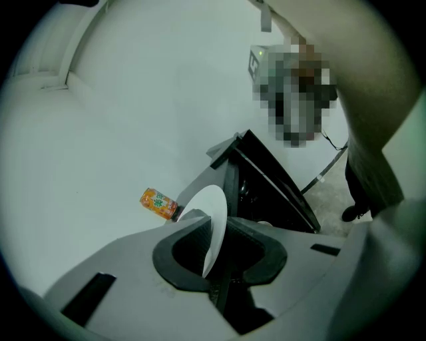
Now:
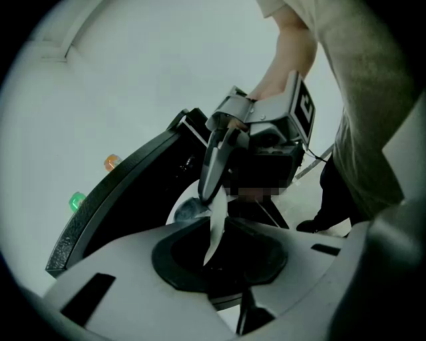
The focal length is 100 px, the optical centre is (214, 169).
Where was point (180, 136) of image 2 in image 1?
[238, 166]
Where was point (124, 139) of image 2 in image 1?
[146, 161]
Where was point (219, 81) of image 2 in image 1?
[240, 88]
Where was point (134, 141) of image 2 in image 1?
[157, 162]
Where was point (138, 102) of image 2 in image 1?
[155, 121]
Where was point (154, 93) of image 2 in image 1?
[172, 109]
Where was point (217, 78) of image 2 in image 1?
[237, 85]
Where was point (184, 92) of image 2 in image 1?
[204, 104]
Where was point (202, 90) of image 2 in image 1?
[223, 101]
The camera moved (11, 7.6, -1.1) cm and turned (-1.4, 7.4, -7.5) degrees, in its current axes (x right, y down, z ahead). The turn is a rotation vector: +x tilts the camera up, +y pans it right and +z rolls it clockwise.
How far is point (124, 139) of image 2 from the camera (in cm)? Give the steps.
In image 1: (146, 161)
Lens distortion: too large to triangulate
Depth ≈ 54.5 cm
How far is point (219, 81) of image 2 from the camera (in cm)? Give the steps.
In image 1: (240, 88)
Lens distortion: too large to triangulate
Depth ≈ 47.3 cm
